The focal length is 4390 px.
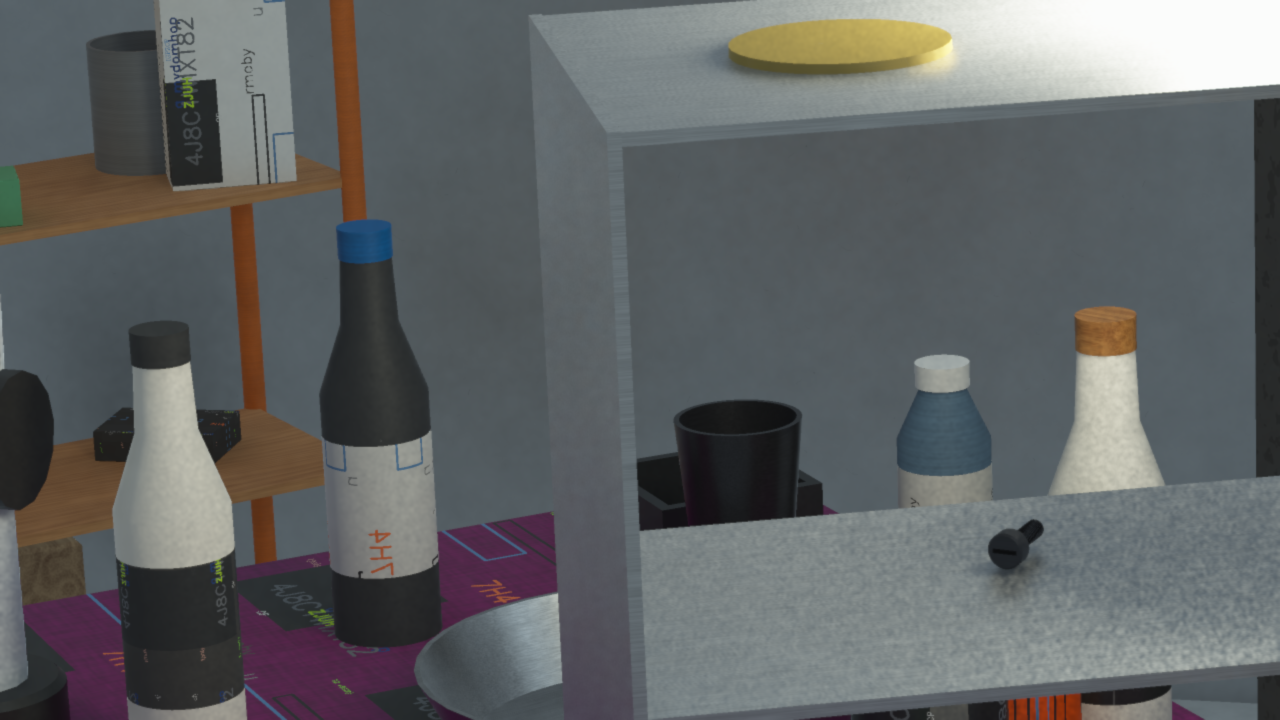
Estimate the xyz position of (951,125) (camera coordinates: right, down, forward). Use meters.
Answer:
(0.340, -0.256, 4.793)

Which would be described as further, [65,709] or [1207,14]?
[65,709]

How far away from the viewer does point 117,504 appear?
2.199 metres

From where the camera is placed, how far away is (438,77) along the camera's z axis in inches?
194.24

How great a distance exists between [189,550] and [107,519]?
1.171 meters

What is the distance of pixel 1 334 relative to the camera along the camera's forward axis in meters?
2.238

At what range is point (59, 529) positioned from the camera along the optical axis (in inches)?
130.90

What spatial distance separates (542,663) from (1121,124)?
251.8 cm

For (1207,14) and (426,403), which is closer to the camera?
(1207,14)

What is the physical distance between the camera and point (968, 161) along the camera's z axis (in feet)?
15.745

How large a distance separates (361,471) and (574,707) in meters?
0.584

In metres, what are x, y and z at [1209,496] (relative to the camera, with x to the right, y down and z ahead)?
(0.241, 0.058, 1.856)

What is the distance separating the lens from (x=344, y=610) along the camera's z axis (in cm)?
241.3

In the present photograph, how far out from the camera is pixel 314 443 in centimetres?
351.6

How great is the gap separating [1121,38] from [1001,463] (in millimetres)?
3215

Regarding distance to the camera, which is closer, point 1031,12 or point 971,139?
point 1031,12

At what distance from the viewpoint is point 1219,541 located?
70.74 inches
